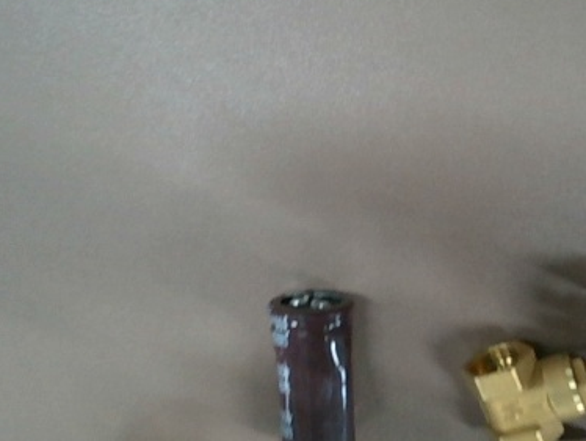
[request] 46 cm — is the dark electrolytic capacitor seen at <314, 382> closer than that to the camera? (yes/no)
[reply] yes
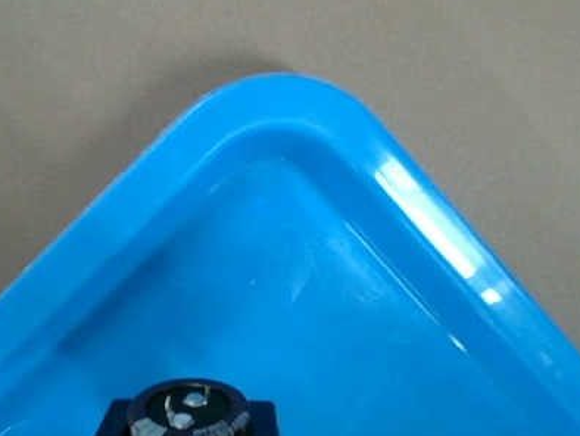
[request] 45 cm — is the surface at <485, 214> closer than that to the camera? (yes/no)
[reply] yes
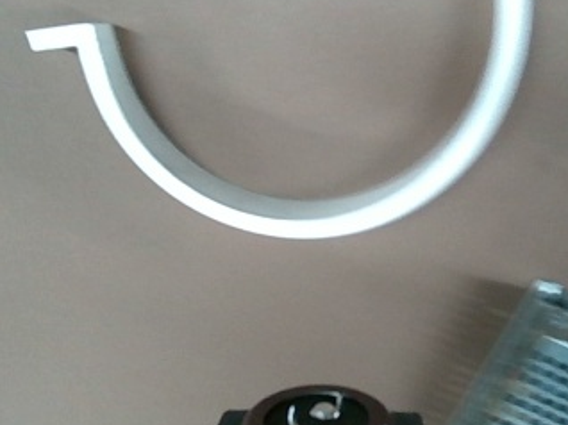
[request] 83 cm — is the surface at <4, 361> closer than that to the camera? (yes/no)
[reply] yes
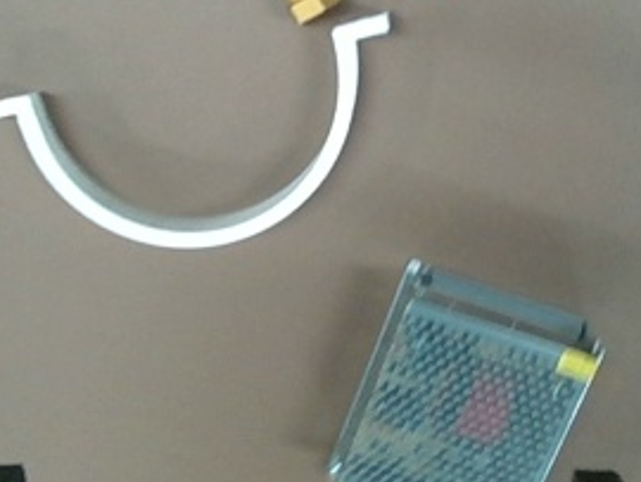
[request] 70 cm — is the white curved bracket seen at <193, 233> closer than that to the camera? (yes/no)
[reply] yes
